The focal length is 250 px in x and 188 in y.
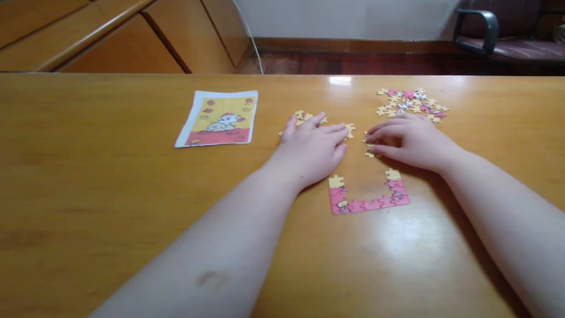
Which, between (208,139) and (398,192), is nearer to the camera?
(398,192)

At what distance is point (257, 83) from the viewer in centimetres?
49.9

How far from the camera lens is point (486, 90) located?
0.397m

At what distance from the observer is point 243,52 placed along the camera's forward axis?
1.583 meters

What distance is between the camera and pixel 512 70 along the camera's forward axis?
1157 mm

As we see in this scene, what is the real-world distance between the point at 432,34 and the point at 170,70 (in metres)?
1.678

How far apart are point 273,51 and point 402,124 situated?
1.739 meters

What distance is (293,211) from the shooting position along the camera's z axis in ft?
1.142

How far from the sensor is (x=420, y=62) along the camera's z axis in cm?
144.9

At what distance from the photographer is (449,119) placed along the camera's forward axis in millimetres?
382

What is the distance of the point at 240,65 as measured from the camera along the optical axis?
5.162 ft

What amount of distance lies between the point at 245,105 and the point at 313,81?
5.74 inches

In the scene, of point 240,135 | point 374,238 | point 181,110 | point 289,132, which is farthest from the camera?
point 181,110

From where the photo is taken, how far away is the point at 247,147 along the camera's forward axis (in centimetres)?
41.9

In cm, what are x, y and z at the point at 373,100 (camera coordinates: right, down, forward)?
(16.1, -13.7, 42.9)

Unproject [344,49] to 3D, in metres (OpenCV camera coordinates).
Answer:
(0.412, -1.035, 1.627)

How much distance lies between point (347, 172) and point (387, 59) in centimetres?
160.8

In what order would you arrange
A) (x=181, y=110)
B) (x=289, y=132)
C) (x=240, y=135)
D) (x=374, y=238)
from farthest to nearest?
(x=181, y=110) → (x=240, y=135) → (x=289, y=132) → (x=374, y=238)

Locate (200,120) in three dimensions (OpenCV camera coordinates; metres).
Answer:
(-0.133, -0.087, 0.464)

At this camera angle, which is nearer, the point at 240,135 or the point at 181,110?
the point at 240,135

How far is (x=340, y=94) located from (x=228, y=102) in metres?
0.204

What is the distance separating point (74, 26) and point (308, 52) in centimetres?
128.8

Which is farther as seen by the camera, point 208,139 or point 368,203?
point 208,139
